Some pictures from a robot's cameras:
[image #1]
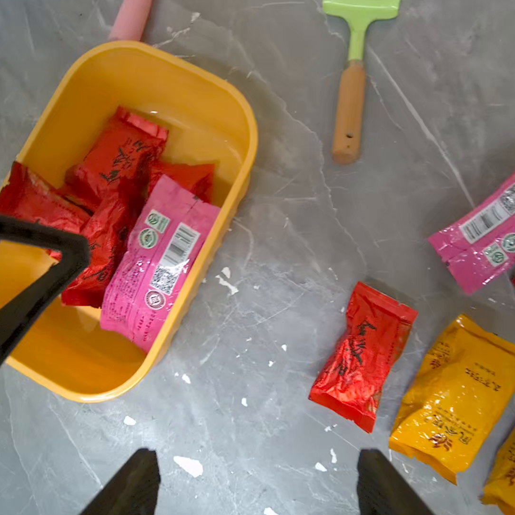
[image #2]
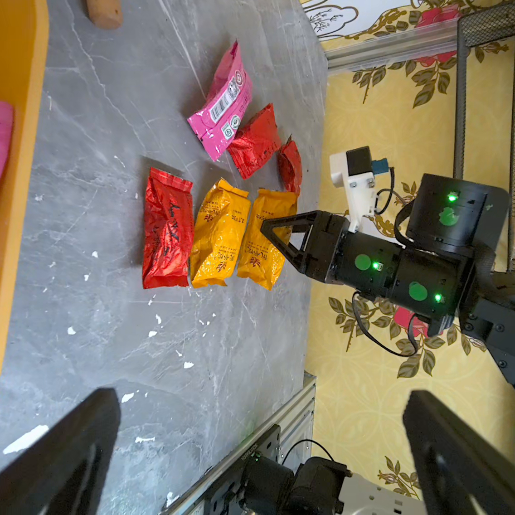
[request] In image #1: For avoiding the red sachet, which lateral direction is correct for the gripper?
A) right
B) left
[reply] B
